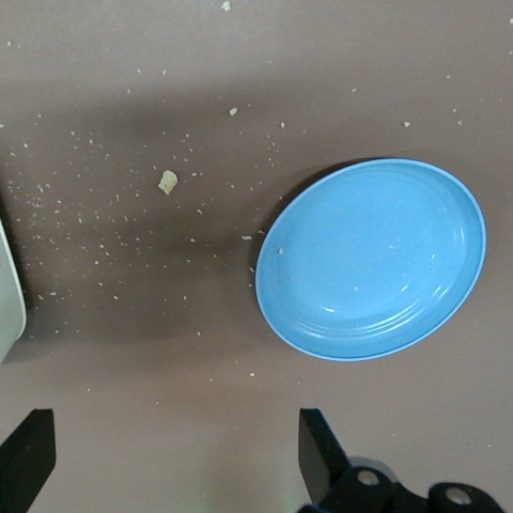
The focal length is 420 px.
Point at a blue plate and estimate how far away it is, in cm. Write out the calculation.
Position in the image: (370, 259)
Edge pixels: (263, 313), (477, 206)
Size in pixels = √((477 - 263)² + (313 - 206)²) = 239 px
Actual size ≈ 19.9 cm
Depth = focal length · actual size / size in pixels = 420 · 19.9 / 239 = 35.0 cm
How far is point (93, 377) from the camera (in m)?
0.439
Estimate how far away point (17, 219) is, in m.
0.351
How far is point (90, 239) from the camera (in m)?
0.363
